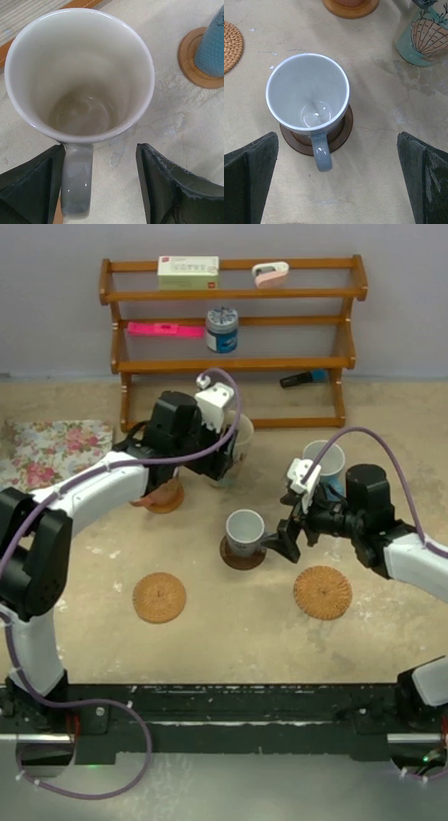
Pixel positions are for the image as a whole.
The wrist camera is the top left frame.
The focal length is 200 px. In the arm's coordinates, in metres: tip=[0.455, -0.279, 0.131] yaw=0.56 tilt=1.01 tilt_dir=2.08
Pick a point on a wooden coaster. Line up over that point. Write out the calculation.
Wooden coaster: at (196, 69)
Where the gripper would land: (98, 149)
Gap right in the image ≈ 0.133 m
Gap up in the image ≈ 0.108 m
Image right, in the arm's axes = (cos(yaw), sin(yaw)) = (cos(0.56), sin(0.56)) = (0.847, 0.531)
Image up, in the arm's axes = (-sin(yaw), cos(yaw)) = (-0.531, 0.847)
Move = gap right * image right + gap up * image up = 0.133 * (0.847, 0.531) + 0.108 * (-0.531, 0.847) = (0.055, 0.162) m
Target = tip + move = (0.455, -0.279) + (0.055, 0.162) = (0.510, -0.117) m
Length of the move = sqrt(0.055^2 + 0.162^2) = 0.171 m
Lined up before the move (within 0.02 m)? 0.171 >= 0.02, so no
